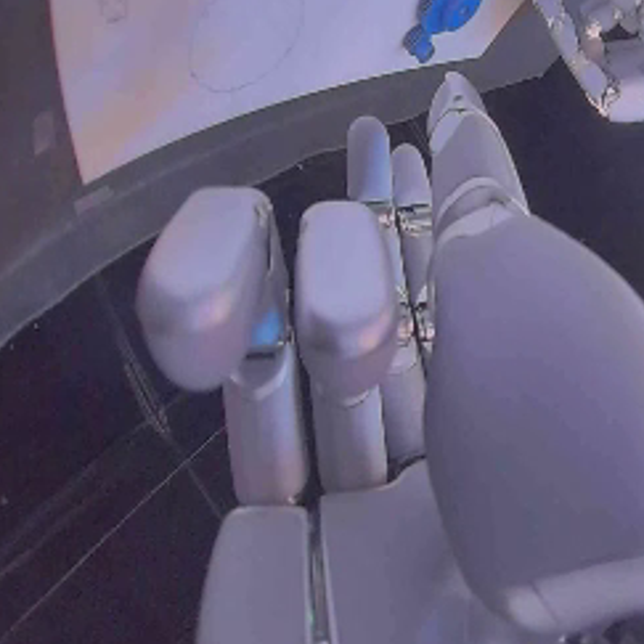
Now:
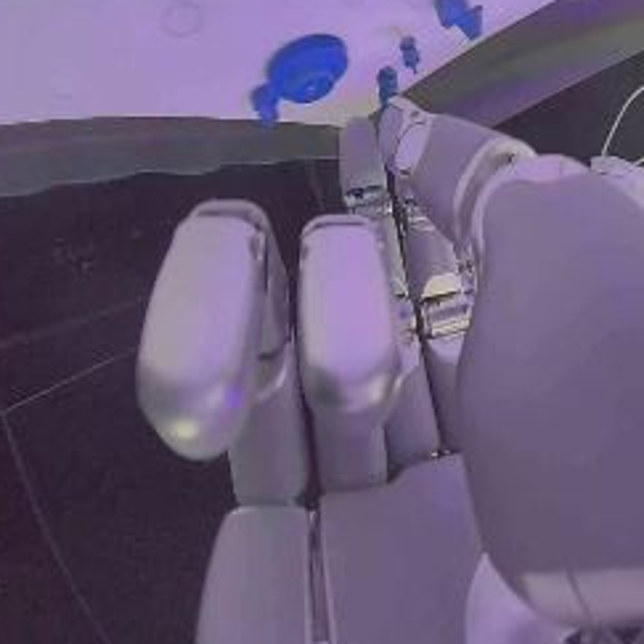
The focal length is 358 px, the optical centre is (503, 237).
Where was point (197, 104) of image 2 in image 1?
[353, 66]
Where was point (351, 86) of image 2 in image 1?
[483, 7]
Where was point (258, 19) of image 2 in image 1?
out of view
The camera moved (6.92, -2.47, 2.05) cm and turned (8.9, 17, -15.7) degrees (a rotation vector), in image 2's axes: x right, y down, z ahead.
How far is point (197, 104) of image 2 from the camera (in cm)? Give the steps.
In image 1: (353, 66)
Lens distortion: too large to triangulate
Depth by eye ≈ 19.5 cm
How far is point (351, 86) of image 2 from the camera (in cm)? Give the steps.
In image 1: (483, 7)
Lens distortion: too large to triangulate
Depth by eye ≈ 30.3 cm
